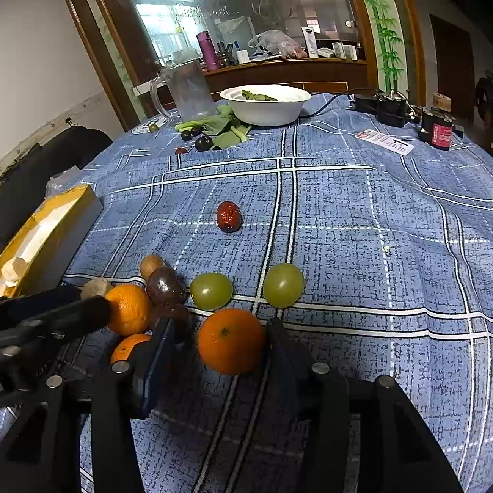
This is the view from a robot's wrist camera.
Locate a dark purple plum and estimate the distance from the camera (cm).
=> (166, 286), 15 centimeters
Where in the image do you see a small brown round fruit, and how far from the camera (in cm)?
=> (151, 266), 17 centimeters
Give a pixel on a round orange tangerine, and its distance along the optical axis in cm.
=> (230, 339), 10 centimeters
